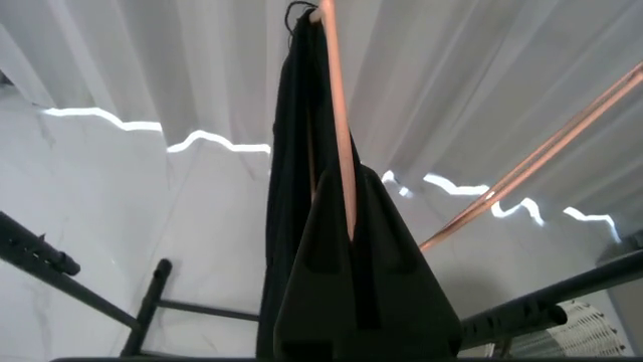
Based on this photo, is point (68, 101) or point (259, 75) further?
point (68, 101)

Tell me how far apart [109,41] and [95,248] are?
64.8 cm

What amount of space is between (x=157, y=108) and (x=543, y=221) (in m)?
1.615

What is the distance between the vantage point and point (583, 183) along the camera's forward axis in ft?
3.922

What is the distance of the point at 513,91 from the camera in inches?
37.18

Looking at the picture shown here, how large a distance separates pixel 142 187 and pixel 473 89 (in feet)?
3.789

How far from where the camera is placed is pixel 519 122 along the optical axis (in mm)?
1040

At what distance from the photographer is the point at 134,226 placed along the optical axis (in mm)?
1101

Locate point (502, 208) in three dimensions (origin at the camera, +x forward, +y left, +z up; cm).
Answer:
(138.8, -78.1, -11.9)

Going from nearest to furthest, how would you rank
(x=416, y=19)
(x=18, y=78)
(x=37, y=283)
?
(x=416, y=19)
(x=37, y=283)
(x=18, y=78)

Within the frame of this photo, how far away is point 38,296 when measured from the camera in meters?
0.940

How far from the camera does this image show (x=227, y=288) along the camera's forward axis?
104.6 centimetres

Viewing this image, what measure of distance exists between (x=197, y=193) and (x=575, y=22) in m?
1.223

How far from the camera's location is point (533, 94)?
3.100 feet

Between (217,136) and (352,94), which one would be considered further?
(217,136)

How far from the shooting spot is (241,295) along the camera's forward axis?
1042 mm

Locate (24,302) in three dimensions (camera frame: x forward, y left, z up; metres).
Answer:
(0.926, 0.849, -0.349)

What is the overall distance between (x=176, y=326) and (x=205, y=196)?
1.463 feet

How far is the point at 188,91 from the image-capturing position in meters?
1.140

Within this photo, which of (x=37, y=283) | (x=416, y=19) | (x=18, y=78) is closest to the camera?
(x=416, y=19)

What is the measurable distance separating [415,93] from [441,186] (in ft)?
1.757

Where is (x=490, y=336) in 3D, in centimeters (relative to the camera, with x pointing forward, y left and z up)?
(48.3, -25.5, -23.2)

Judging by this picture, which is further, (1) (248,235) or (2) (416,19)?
(1) (248,235)
